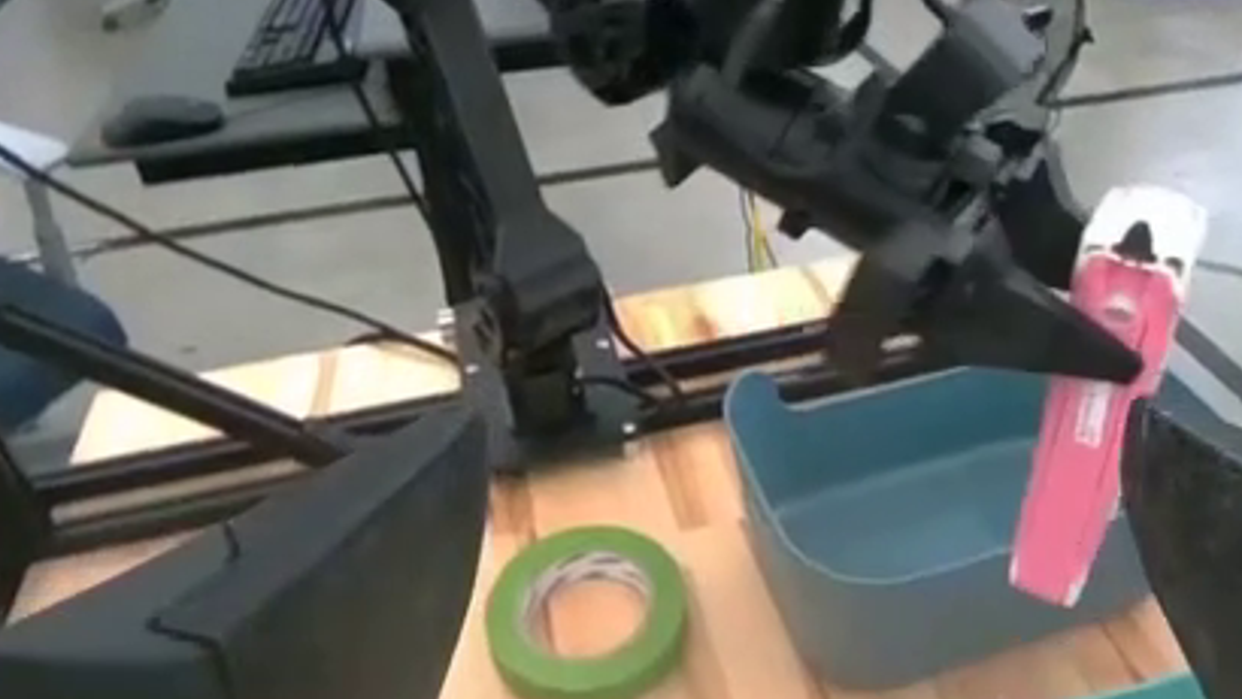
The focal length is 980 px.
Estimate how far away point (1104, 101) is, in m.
3.263
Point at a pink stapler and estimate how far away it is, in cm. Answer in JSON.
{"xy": [1143, 237], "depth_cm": 33.5}
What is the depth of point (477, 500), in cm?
10.0
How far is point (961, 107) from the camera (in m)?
0.361
